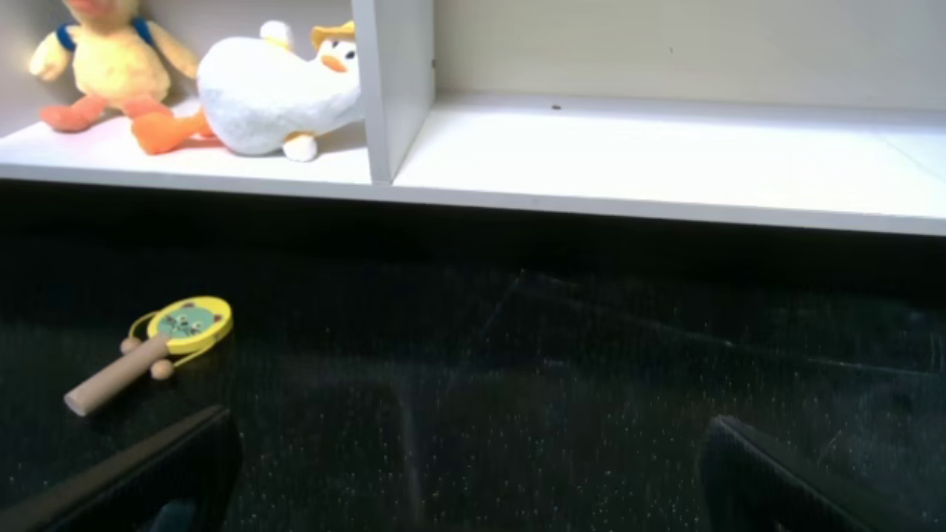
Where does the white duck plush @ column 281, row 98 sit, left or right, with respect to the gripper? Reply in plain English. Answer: For alignment with the white duck plush @ column 281, row 98, the direction of travel is left.
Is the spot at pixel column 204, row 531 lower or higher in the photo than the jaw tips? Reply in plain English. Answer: In the photo, the spot at pixel column 204, row 531 appears lower than the jaw tips.
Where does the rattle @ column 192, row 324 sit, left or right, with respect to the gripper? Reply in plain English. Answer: For alignment with the rattle @ column 192, row 324, the direction of travel is left.
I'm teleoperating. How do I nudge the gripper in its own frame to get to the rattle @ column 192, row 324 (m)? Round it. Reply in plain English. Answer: In gripper coordinates, the offset from the fingertips to the rattle @ column 192, row 324 is 0.19 m to the left, 0.11 m down and 0.19 m forward.
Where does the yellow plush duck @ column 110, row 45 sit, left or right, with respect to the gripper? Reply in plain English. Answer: For alignment with the yellow plush duck @ column 110, row 45, the direction of travel is left.
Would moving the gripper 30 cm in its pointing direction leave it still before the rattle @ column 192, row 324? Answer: No.
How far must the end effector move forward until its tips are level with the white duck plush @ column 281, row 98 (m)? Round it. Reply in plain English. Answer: Measured along the approach axis, the fingertips are short of the white duck plush @ column 281, row 98 by 0.25 m.
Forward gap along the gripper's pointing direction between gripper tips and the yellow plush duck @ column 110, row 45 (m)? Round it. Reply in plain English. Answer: The approach-axis offset between the TCP and the yellow plush duck @ column 110, row 45 is 0.33 m.
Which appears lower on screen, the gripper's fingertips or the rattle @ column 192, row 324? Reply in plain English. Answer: In the shot, the gripper's fingertips appear lower than the rattle @ column 192, row 324.
